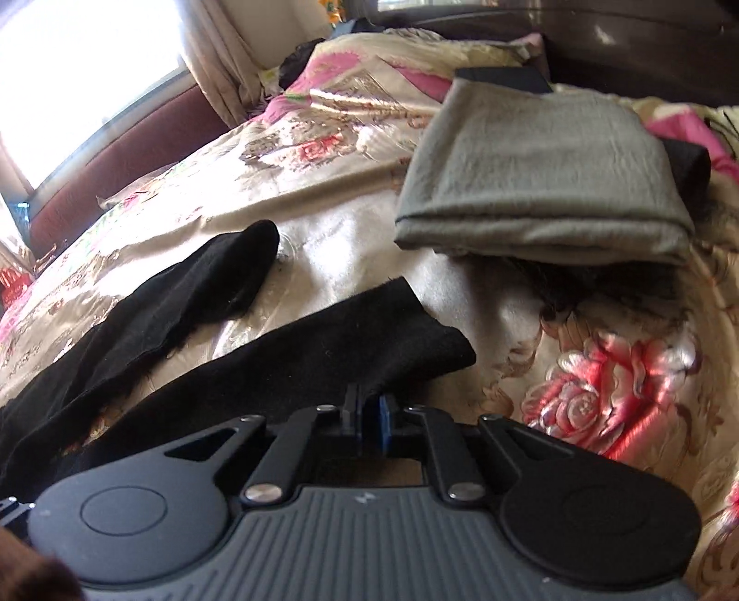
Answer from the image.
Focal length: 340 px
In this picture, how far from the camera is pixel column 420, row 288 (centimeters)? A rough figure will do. 26 cm
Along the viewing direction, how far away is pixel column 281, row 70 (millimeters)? 1256 mm
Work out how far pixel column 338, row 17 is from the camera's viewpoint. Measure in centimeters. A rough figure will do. 117 cm
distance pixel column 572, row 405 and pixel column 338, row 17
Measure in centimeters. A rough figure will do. 175 cm
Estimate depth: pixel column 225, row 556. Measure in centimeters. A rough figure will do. 4 cm
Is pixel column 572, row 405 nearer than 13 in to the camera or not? Yes
